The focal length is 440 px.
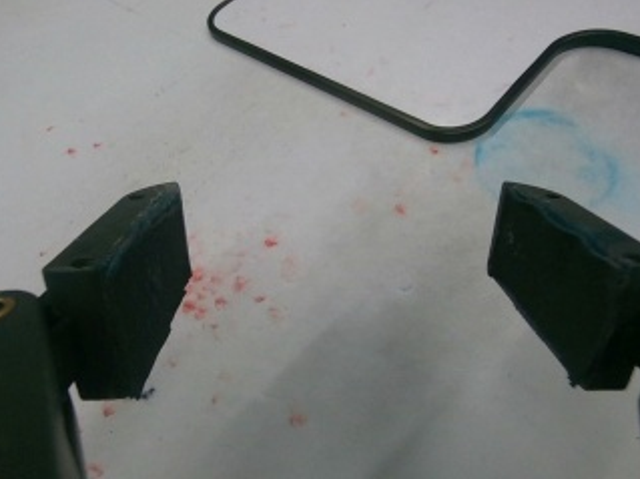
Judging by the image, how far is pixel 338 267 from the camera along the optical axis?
5.53 inches

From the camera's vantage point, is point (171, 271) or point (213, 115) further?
point (213, 115)

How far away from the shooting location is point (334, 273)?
14.0 centimetres

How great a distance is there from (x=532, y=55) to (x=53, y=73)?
0.764 ft

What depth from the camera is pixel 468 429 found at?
0.110 meters

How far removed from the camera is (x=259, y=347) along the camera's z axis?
0.426 ft

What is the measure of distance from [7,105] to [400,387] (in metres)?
0.233

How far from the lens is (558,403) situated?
11.0 cm

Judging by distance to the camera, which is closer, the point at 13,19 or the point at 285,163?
the point at 285,163

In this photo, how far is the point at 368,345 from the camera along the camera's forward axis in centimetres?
12.5

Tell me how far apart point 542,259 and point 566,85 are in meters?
0.117

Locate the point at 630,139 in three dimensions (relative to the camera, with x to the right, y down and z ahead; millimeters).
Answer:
(107, -35, 149)

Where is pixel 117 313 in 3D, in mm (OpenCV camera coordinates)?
(-36, 13, 76)

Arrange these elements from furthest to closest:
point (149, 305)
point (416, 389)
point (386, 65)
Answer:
point (386, 65), point (416, 389), point (149, 305)

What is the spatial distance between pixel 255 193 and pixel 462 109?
0.276 ft

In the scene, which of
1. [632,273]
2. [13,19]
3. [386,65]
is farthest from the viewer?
[13,19]

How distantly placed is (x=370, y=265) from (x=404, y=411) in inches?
1.77

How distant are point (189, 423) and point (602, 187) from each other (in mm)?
147

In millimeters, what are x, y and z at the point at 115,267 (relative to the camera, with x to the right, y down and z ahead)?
(-36, 5, 76)

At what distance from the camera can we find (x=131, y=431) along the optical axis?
12.2 cm

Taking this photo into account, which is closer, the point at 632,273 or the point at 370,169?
the point at 632,273

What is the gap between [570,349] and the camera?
0.078 meters

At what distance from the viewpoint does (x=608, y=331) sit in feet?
0.232
